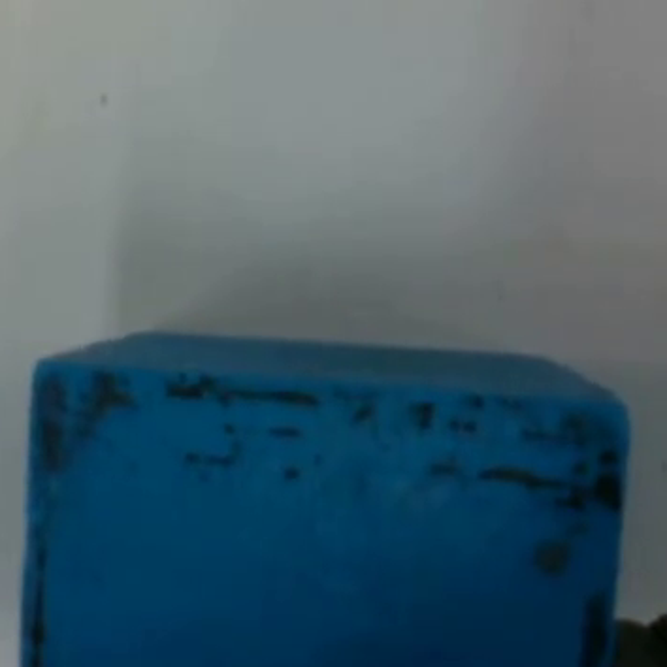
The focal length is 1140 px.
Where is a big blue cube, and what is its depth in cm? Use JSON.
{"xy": [325, 575], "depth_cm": 9.6}
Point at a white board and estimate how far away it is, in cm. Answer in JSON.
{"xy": [260, 115], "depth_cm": 14.6}
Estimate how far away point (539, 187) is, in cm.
14.1
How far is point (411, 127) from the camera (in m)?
0.143
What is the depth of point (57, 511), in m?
0.100
